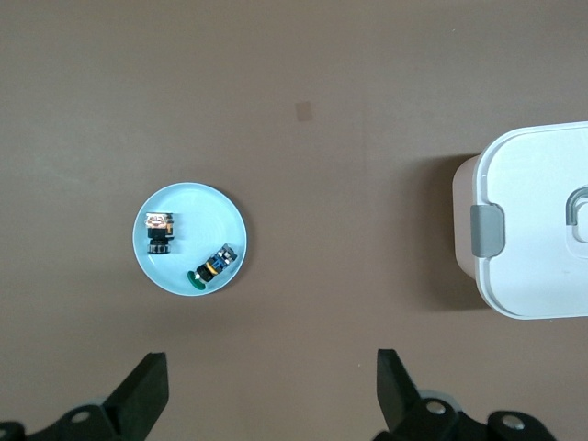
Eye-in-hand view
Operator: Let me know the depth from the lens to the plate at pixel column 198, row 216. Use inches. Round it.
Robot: 23 inches
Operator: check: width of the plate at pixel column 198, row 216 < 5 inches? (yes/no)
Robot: No
